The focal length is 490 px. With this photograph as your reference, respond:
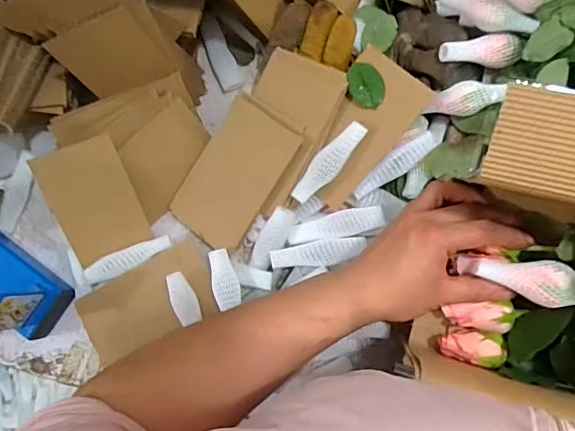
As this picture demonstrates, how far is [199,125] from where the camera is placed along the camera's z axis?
1.631 ft

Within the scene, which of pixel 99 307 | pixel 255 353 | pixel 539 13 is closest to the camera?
pixel 255 353

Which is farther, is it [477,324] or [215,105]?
[215,105]

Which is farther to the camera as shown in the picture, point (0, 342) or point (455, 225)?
point (0, 342)

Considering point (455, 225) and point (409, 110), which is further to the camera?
point (409, 110)

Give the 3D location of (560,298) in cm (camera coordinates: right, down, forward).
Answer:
(18.6, 5.6, 33.2)

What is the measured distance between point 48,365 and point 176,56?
36.2cm

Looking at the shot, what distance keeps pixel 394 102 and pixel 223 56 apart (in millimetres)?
198

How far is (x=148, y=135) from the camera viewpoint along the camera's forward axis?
0.477 m

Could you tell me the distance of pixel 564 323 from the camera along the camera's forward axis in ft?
1.122

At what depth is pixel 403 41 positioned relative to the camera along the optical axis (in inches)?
19.08

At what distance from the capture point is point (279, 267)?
471 millimetres

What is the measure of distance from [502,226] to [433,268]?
0.199ft

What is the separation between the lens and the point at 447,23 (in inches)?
18.54

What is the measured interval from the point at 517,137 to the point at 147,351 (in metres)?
0.271

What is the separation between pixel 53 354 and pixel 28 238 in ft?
0.438

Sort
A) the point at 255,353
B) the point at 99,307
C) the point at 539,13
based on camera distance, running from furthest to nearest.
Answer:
the point at 99,307 → the point at 539,13 → the point at 255,353

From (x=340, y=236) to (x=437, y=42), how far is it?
0.683 feet

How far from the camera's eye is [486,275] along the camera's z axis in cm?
35.3

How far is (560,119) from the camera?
0.276 metres

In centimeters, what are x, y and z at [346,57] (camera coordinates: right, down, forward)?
(5.8, -15.5, 47.9)

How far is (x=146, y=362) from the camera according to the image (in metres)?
0.324

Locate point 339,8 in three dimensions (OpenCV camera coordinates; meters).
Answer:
(0.052, -0.210, 0.494)
